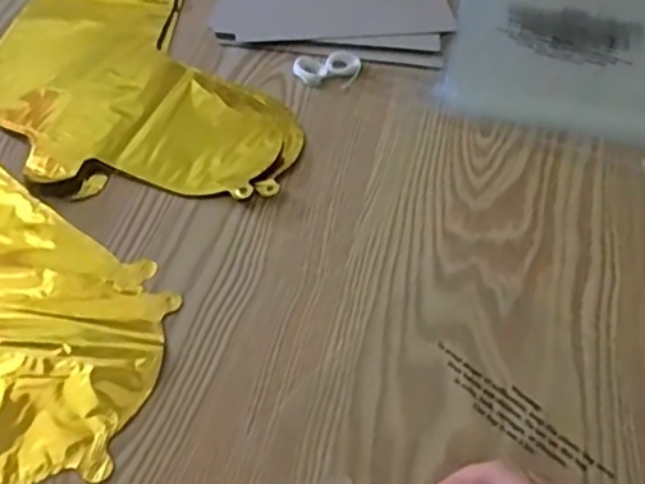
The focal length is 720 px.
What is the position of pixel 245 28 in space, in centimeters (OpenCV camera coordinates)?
(-6.7, -18.4, 61.4)

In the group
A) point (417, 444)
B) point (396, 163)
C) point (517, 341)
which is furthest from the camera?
point (396, 163)

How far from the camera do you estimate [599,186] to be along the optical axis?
0.528m

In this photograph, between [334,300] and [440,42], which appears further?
[440,42]

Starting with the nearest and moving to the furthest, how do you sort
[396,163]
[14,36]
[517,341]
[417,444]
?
[417,444] < [517,341] < [396,163] < [14,36]

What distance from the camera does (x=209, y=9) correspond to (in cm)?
63.3

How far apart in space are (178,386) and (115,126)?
0.216 metres

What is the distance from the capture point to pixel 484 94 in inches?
22.83

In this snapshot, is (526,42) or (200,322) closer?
(200,322)

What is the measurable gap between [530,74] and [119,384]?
40.3 centimetres

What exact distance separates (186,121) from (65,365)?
8.13 inches

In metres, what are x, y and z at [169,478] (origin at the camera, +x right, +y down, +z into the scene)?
(-0.080, 0.123, 0.384)

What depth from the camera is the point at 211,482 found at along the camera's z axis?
1.257 feet

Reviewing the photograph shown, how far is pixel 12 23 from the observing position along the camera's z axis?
60.4 centimetres

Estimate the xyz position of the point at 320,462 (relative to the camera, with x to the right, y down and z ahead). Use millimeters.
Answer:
(-1, 117, 392)

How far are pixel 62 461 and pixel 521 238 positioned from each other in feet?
1.032

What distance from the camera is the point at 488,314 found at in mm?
455

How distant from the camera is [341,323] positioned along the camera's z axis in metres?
0.445

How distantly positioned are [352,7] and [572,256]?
0.990ft

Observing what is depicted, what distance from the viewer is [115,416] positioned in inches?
15.80

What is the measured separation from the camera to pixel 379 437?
40.3 centimetres

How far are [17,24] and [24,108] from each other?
0.358 feet

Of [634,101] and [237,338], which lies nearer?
[237,338]
